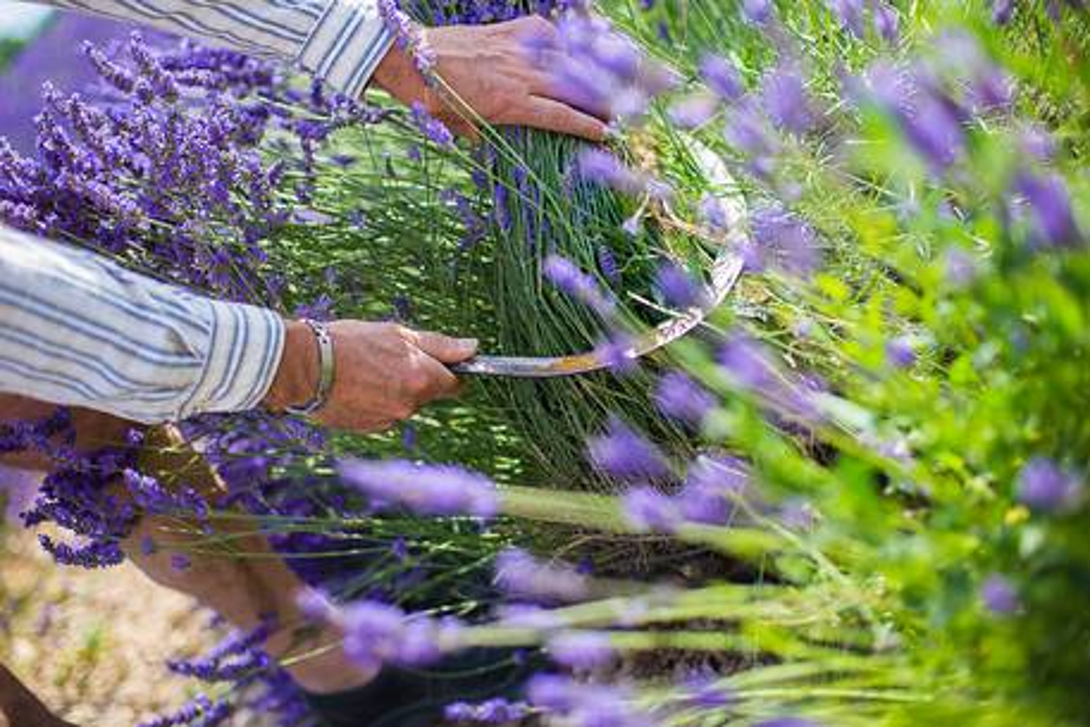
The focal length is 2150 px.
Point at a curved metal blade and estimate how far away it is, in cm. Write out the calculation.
Pixel: (664, 330)
Edges: (468, 375), (745, 215)
Size in pixels = sqrt((745 - 468)^2 + (375 - 215)^2) = 320 px
Physical size ≈ 25.6 cm
Depth = focal length * physical size / size in pixels = 2150 * 25.6 / 320 = 172.0 cm
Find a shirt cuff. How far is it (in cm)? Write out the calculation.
Pixel: (237, 358)
Edges: (211, 413), (261, 308)
Size in pixels = sqrt((261 - 211)^2 + (413 - 308)^2) = 116 px
Physical size ≈ 8.8 cm
Depth = focal length * physical size / size in pixels = 2150 * 8.8 / 116 = 163.1 cm
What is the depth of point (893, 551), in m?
1.219
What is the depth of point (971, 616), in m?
1.222
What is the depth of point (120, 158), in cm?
187.8
